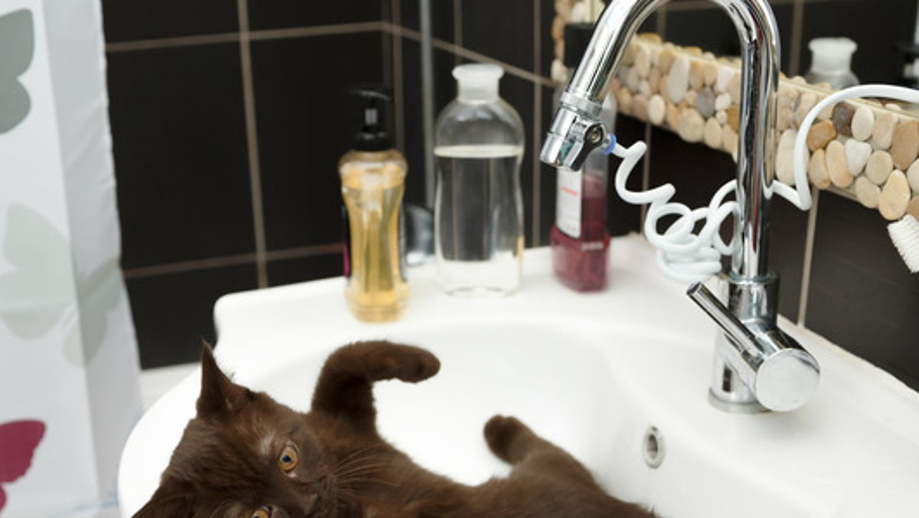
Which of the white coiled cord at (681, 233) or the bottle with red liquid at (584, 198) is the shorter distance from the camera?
The white coiled cord
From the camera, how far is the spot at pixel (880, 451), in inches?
43.2 in
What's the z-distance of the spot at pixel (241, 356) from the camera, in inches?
48.6 in
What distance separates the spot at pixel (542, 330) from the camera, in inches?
51.9 in
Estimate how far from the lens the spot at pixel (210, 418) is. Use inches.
40.1 in
